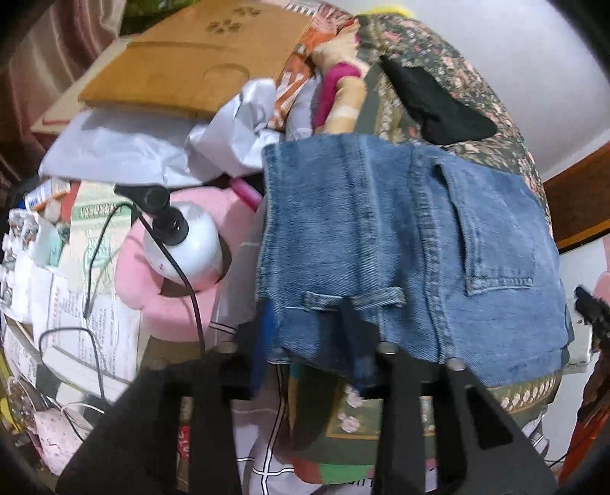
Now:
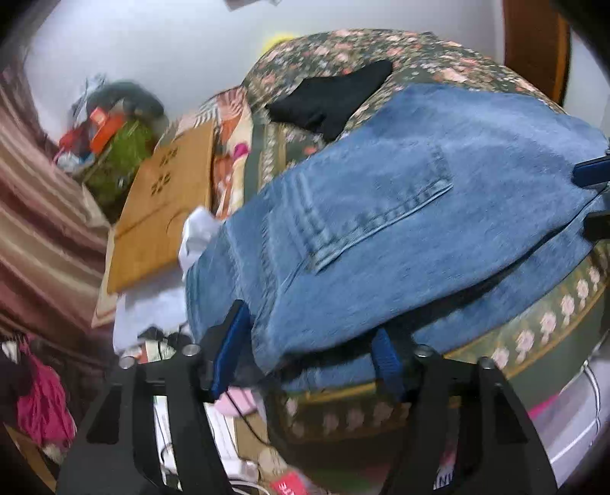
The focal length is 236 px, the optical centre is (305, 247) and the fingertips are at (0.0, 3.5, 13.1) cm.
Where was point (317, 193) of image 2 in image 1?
[483, 220]
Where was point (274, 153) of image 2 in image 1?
[393, 109]
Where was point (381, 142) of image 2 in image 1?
[504, 204]
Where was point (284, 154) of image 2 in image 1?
[400, 117]
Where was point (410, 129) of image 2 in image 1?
[516, 211]
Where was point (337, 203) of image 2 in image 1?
[494, 244]
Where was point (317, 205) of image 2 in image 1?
[482, 234]
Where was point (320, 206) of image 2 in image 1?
[486, 235]
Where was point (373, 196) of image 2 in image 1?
[505, 256]
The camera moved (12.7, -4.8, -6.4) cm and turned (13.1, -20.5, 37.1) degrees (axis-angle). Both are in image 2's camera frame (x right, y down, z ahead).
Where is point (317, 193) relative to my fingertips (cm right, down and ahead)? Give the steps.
In image 1: (483, 220)
Lens distortion: too large to triangulate
Depth by eye ≈ 16.1 cm
Right of the camera = (x - centre x) · depth / focal length = (317 - 305) · 16.1 / 236 = 0.8 cm
Down from the camera = (y - centre y) · depth / focal length = (193 - 247) · 16.1 / 236 = -3.7 cm
Offset = (right, down, depth) - fingertips = (0.8, -3.7, 16.1) - (0.0, 3.5, 13.1) = (0.8, -7.2, 3.0) cm
Between the fingers? no
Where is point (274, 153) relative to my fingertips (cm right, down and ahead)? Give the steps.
In image 1: (393, 109)
Lens distortion: large, but it has little effect on this depth
Corrected for the turn = (393, 109) rotated by (-13.1, 20.5, -37.1) degrees = (387, 109)
Shift in x = 387 - 274 = 113 px
Pixels from centre = 387 - 305 = 82 px
Depth = (focal length · move right - pixels from centre · move ahead) / shift = (236 · 12.7 - 82 · (-6.4)) / 113 = (2997.2 - (-524.8)) / 113 = 3522 / 113 = 31.2 cm
Right of the camera ≈ -4.4 cm
Down from the camera ≈ -13.3 cm
Offset = (right, down, depth) - fingertips = (-4.4, -13.3, 31.2) - (0.0, 3.5, 13.1) = (-4.4, -16.8, 18.1) cm
Between the fingers? no
